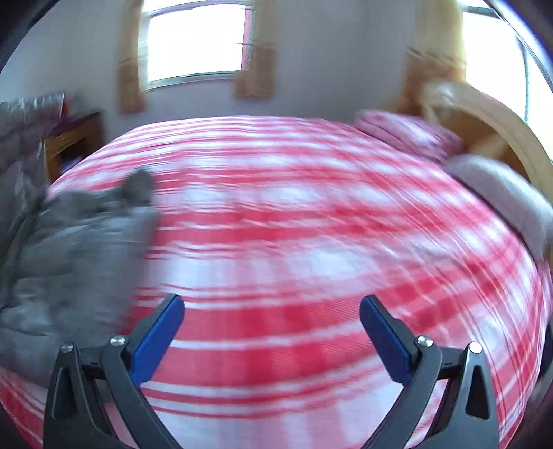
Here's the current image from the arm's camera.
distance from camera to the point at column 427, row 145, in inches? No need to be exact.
29
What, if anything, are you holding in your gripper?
Nothing, it's empty.
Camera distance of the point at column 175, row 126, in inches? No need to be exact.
36
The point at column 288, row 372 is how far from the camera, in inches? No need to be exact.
5
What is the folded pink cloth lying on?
The folded pink cloth is on the bed.
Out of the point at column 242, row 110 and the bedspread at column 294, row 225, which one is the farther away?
point at column 242, row 110
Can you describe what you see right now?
I see a bedroom with a large bed under a red and white striped cover, some rumpled grey fabric on the left, a piece of wooden furniture, and bright windows with curtains.
